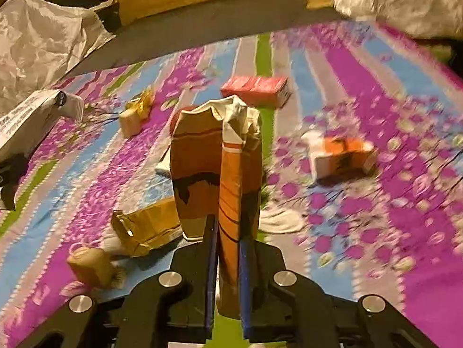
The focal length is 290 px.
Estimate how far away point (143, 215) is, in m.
0.32
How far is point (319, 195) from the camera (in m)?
0.34
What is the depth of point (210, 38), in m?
1.04
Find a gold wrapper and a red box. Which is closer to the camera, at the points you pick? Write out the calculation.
Gold wrapper: pixel (147, 228), depth ≈ 30.9 cm
Red box: pixel (255, 89), depth ≈ 54.8 cm
Compare the depths: 30.9 < 54.8
Closer to the camera: gold wrapper
